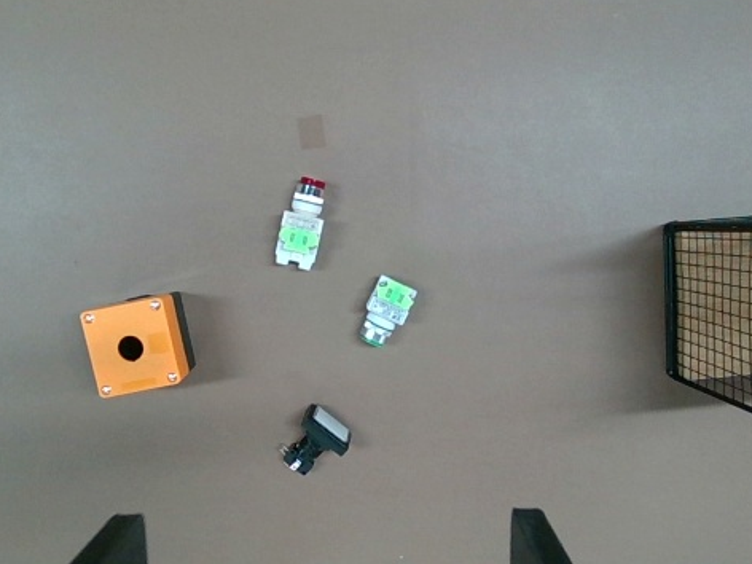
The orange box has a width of 0.083 m.
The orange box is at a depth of 0.528 m.
